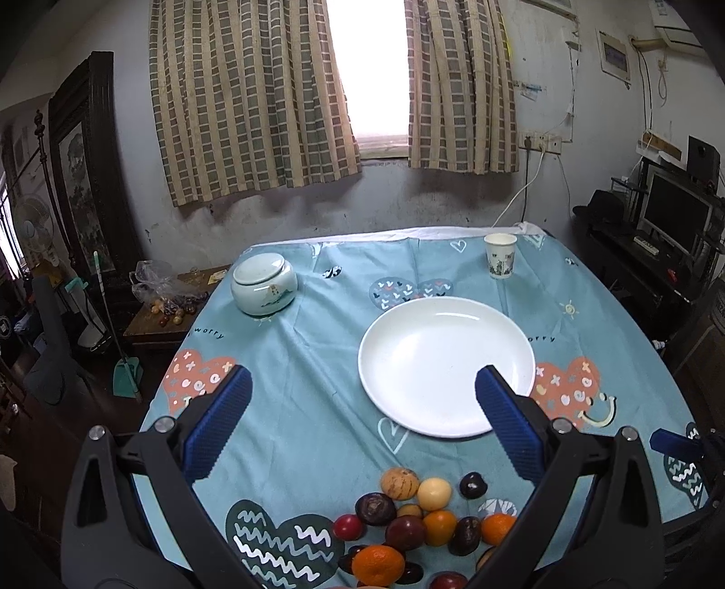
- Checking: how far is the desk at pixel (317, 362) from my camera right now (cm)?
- 41.2cm, roughly.
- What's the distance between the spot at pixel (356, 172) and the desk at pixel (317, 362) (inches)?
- About 33.6in, straight-line.
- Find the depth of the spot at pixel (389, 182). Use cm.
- The spot at pixel (389, 182) sits about 110.8cm away.
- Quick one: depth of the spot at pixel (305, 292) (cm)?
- The depth is 56.4cm.
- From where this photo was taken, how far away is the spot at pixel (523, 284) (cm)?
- Estimated at 51.1cm.
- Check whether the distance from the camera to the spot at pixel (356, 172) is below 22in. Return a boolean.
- False
